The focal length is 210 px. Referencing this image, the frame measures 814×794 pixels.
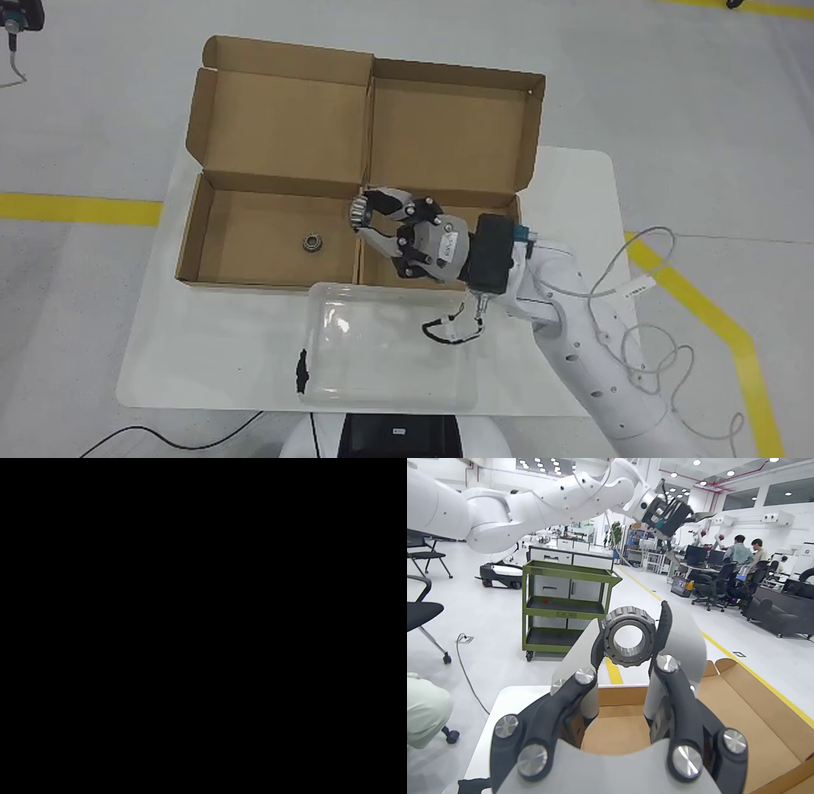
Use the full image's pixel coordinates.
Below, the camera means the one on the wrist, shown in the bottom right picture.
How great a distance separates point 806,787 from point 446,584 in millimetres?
3780

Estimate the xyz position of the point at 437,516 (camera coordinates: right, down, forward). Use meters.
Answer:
(-0.290, -0.184, 0.332)

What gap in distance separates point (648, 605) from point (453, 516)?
3.01 meters

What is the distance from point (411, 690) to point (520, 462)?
7.44 m

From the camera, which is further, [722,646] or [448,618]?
[722,646]

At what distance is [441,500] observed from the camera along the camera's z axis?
32.6 centimetres

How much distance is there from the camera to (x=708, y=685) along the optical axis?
55.0 cm

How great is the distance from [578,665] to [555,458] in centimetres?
773.7

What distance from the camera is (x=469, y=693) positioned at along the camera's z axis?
1.30 m

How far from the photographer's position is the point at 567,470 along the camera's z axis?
233.69 inches

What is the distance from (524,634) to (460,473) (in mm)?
7317

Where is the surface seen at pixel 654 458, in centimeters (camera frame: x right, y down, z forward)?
(88.2, -345.5, 398.0)

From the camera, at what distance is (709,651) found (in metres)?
2.18

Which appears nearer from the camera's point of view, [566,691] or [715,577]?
[566,691]

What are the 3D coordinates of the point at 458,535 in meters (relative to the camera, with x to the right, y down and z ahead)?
(-0.296, -0.177, 0.394)

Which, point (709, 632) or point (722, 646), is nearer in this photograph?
point (722, 646)

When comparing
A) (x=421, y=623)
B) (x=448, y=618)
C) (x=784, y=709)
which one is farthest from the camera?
(x=448, y=618)

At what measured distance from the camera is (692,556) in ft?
12.07

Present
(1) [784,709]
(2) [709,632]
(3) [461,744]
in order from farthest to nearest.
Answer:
(2) [709,632] → (3) [461,744] → (1) [784,709]

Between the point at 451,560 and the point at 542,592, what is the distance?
3691 millimetres

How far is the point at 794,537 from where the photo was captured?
14.932 feet

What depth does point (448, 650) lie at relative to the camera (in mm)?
1627

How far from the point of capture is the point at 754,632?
2.80 meters
